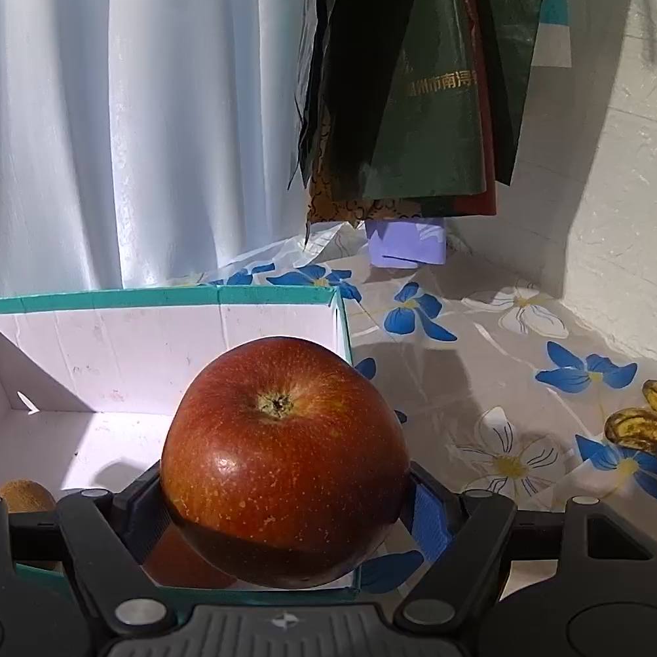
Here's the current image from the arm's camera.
**Question:** Is the teal-rimmed white box or is the large red apple near x=283, y=454 the farther one from the camera? Answer in a sentence.
**Answer:** Comparing the large red apple near x=283, y=454 and the teal-rimmed white box, the more distant object is the teal-rimmed white box.

**Question:** What does the large red apple near x=283, y=454 measure across? Answer in a sentence.
**Answer:** Measured across, the large red apple near x=283, y=454 comes to 58 millimeters.

